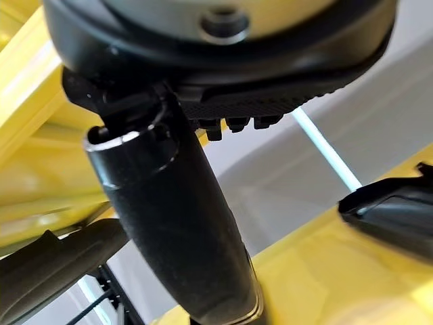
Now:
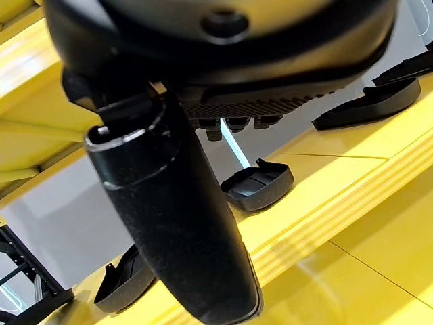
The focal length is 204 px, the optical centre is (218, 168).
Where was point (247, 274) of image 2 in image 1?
on the gripper
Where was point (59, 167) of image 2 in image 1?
hidden
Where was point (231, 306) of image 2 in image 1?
on the gripper
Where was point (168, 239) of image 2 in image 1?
on the gripper
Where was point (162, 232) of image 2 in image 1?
on the gripper
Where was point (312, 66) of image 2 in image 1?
on the gripper
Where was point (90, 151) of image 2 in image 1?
on the gripper
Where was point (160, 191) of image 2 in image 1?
on the gripper
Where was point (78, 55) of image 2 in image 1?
on the gripper
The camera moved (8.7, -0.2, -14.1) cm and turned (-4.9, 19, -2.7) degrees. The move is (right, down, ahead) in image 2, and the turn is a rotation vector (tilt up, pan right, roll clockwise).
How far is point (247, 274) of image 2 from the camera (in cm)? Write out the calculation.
Match in image 1: it moves with the camera, so can't triangulate
Depth by eye ≈ 8.0 cm
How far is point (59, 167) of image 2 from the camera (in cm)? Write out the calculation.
Match in image 1: hidden, so can't triangulate
Depth by eye ≈ 63.5 cm
